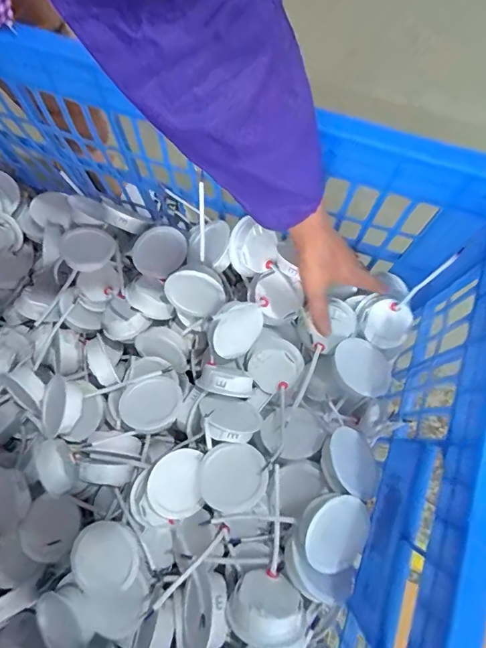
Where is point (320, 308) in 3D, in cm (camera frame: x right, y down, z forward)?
(8.2, -1.6, 41.2)

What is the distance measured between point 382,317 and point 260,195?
237mm

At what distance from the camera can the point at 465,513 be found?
0.26 metres

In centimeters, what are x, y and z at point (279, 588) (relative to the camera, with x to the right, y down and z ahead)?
(3.4, 24.8, 36.6)

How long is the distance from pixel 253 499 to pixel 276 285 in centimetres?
24.2

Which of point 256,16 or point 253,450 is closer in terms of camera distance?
point 256,16

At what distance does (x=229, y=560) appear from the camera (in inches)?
15.79

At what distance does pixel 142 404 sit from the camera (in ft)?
1.50

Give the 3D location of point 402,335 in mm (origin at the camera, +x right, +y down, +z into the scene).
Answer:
(195, 14, 478)

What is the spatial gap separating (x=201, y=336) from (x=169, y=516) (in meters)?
0.21

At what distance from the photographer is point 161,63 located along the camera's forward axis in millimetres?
226

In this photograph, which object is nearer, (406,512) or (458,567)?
(458,567)

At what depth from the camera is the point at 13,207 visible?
2.085 ft

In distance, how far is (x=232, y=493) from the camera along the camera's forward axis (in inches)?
15.45

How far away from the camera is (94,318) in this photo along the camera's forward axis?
53.6cm

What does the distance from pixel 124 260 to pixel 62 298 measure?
0.10m

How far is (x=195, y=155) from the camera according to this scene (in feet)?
0.93

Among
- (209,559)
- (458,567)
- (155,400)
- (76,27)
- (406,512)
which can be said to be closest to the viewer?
(76,27)

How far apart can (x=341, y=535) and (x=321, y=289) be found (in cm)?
23.7

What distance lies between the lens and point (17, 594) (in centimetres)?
44.1

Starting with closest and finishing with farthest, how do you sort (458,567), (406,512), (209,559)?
(458,567) → (406,512) → (209,559)

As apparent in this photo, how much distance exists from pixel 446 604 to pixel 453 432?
0.369 ft

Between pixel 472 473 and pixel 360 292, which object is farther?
pixel 360 292
